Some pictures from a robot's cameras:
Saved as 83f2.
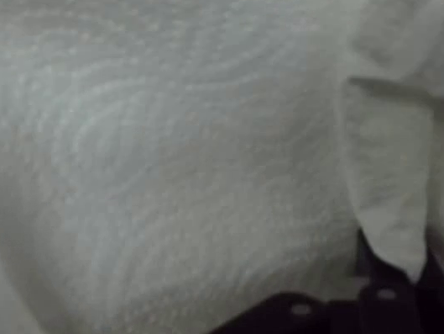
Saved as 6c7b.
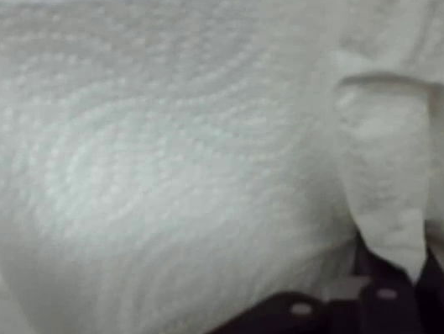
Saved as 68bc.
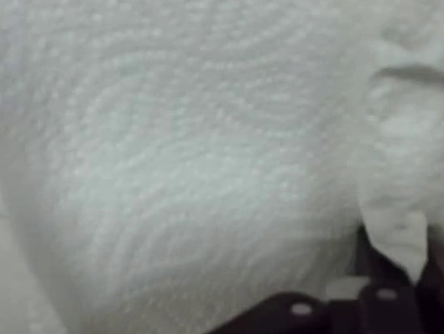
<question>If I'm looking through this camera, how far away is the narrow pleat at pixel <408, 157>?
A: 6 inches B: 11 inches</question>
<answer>A</answer>
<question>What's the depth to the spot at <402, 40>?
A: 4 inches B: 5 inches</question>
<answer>B</answer>
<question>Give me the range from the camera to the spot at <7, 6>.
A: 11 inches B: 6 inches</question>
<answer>B</answer>
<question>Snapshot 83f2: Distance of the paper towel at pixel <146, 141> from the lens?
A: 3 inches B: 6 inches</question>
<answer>B</answer>
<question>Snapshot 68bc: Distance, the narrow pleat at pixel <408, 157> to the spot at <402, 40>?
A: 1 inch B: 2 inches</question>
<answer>A</answer>
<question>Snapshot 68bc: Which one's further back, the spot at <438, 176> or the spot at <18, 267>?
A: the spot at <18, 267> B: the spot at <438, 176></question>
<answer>A</answer>
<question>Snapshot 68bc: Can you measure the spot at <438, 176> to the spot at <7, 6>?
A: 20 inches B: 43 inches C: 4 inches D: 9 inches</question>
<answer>C</answer>
